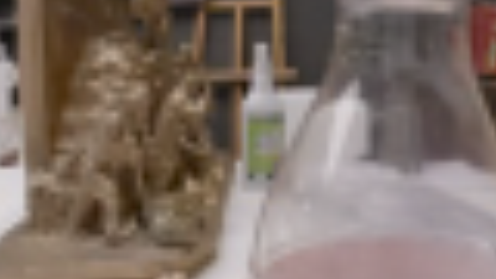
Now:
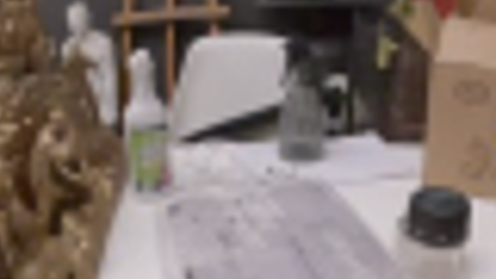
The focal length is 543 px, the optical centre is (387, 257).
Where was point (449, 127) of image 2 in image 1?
out of view
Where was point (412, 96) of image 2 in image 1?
out of view
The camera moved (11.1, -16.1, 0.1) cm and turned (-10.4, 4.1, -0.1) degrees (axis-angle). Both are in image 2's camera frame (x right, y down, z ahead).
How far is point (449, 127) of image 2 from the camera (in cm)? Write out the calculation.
In image 1: out of view, so can't triangulate
Depth ≈ 81.3 cm
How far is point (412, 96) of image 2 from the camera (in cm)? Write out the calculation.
In image 1: out of view, so can't triangulate
Depth ≈ 104.2 cm
